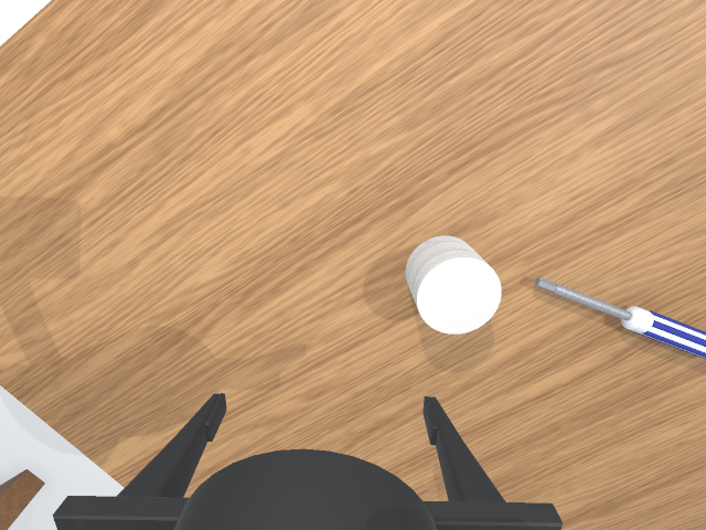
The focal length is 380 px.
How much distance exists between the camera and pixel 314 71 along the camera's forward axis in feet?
0.567

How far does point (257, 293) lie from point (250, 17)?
5.14 inches

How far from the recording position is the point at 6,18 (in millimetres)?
939

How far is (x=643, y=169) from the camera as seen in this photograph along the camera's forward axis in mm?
192

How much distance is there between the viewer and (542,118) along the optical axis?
0.183 m

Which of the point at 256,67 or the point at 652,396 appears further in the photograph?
the point at 652,396

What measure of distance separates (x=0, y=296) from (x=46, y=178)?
7.6 cm

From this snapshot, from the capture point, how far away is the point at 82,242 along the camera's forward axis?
19.8 centimetres

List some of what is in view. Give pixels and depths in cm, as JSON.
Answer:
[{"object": "screwdriver", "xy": [640, 320], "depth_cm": 20.8}, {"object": "cylinder", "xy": [452, 285], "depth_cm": 17.5}]

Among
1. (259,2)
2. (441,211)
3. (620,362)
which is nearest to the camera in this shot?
(259,2)

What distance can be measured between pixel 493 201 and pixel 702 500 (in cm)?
28.5

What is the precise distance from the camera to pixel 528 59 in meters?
0.173

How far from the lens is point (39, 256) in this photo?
200 mm

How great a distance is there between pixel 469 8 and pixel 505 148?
2.48 inches

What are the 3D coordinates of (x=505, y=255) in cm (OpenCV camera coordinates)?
(8.2, -0.5, 20.7)

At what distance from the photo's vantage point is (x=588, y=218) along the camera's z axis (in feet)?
0.658

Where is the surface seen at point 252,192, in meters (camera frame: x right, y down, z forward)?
(-0.050, -0.036, 0.191)

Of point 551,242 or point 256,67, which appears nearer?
point 256,67
